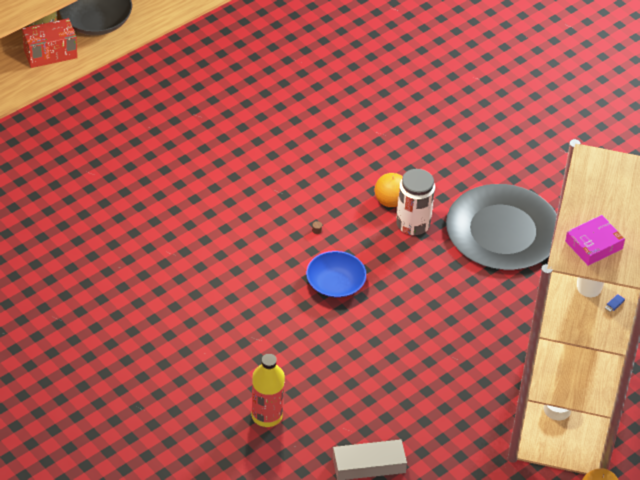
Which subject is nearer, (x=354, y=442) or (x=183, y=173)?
(x=354, y=442)

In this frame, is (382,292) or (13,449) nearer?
(13,449)

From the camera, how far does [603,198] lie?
4154mm

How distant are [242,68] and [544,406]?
1.196 metres

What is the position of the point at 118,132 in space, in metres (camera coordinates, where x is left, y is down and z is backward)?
(0.466, -0.249, -5.048)

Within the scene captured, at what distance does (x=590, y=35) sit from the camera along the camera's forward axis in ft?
17.493

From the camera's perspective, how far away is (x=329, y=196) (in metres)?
4.942

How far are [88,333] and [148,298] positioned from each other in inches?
6.26

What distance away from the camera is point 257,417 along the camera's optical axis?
4493 millimetres

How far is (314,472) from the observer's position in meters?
4.435

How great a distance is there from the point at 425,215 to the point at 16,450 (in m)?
1.053

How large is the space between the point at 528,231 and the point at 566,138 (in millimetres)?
318

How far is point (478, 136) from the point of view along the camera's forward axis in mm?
5087

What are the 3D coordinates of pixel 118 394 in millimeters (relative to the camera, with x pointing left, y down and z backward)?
(420, 322, -4545)

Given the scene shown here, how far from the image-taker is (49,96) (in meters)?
5.116

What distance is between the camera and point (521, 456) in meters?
4.475

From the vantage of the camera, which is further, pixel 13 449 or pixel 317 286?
pixel 317 286
